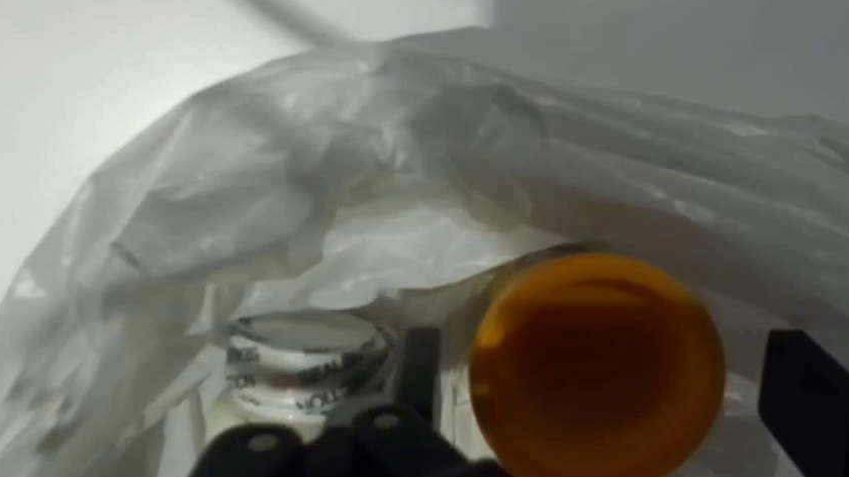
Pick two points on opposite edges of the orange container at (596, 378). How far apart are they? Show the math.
Actual size ≈ 5.0 cm
Opposite edges: (469, 396), (723, 353)
Size in pixels = √((723 − 469)² + (396 − 353)²) = 258 px
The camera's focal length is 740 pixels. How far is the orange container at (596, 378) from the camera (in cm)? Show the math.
Depth = focal length × actual size ÷ size in pixels = 740 × 5.0 ÷ 258 = 14.3 cm
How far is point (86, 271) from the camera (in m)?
0.13
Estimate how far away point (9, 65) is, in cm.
18.1
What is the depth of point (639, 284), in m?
0.14
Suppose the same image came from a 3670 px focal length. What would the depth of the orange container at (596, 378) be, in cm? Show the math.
Depth = focal length × actual size ÷ size in pixels = 3670 × 5.0 ÷ 258 = 71.1 cm
